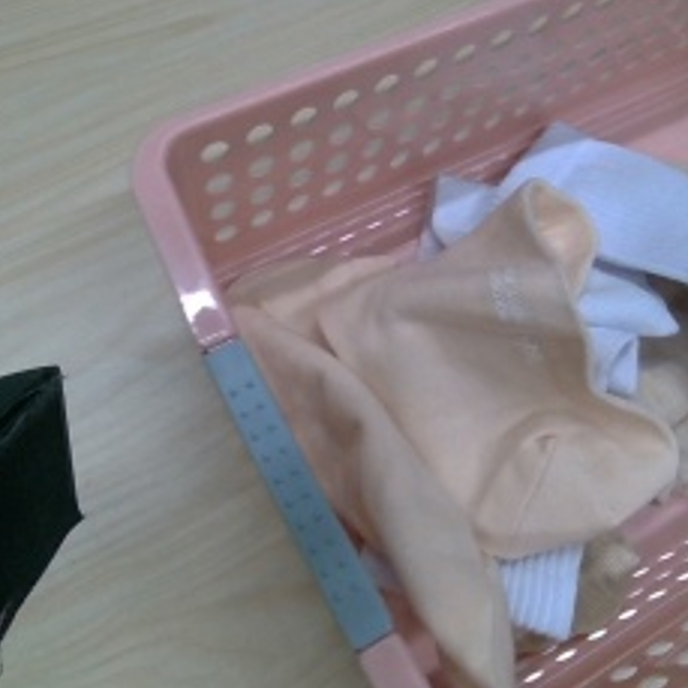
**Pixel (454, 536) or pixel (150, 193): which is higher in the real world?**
pixel (150, 193)

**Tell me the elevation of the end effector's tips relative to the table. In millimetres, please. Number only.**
132

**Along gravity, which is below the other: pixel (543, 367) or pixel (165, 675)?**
pixel (165, 675)

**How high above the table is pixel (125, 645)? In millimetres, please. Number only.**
0

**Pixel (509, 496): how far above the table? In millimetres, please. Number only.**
39

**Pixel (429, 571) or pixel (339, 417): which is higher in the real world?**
pixel (429, 571)

